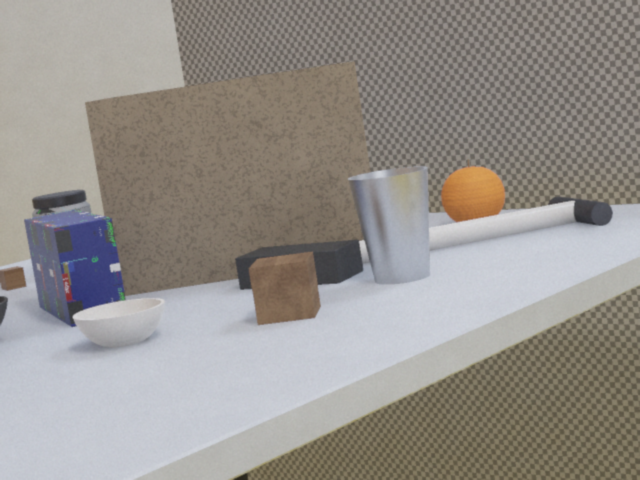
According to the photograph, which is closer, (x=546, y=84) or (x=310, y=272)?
(x=310, y=272)

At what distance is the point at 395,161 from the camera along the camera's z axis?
194.6 cm

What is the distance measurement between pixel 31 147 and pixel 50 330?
3630mm

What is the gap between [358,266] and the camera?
1.38 metres

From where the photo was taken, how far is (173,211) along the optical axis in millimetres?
1453

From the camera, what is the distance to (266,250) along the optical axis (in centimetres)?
140.4

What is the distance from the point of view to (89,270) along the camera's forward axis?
1316 mm

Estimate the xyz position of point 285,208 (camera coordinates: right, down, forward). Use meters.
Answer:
(-0.038, -0.035, 1.457)

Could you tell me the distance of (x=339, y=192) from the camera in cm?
145.6

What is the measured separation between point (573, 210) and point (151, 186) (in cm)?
47.8

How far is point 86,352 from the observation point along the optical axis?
3.853ft

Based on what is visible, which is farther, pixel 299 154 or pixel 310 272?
pixel 299 154

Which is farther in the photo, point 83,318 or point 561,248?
point 561,248

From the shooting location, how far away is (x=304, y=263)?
116.7 cm

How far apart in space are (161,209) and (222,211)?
68mm

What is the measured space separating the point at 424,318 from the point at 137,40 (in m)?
3.90

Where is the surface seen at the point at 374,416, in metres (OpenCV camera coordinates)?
(0.087, 0.281, 2.076)
